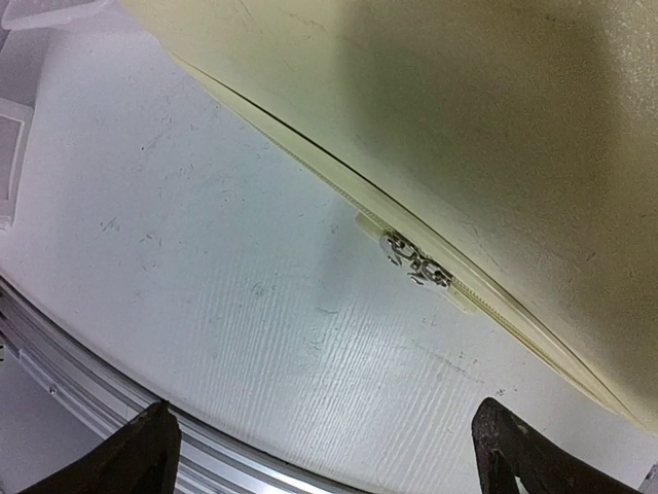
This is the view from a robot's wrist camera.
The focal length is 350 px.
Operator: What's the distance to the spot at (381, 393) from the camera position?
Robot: 260 millimetres
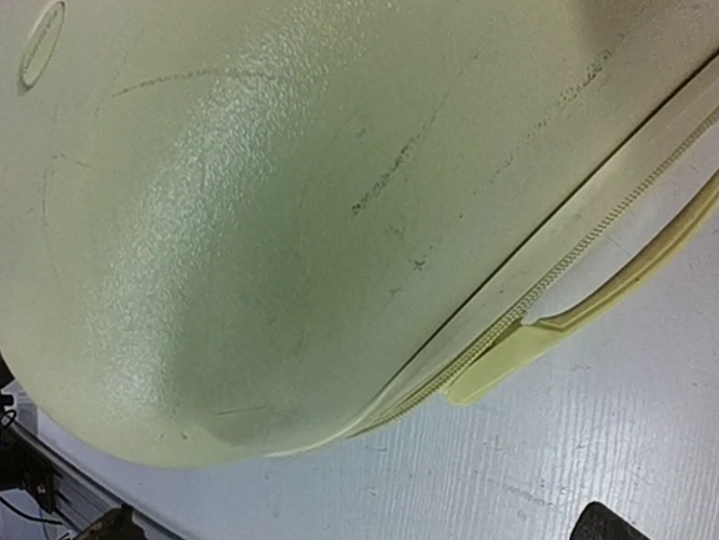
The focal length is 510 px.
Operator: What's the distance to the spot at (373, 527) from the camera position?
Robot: 311 millimetres
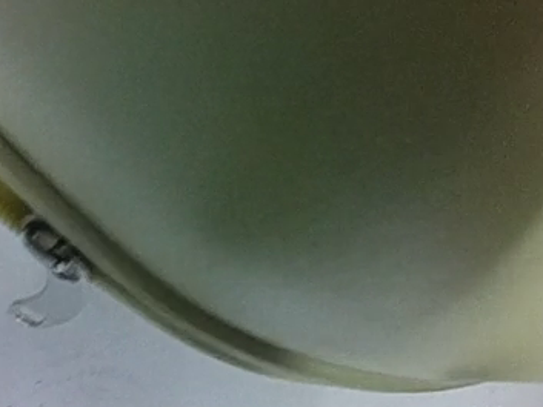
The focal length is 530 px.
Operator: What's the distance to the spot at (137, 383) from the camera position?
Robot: 201 millimetres
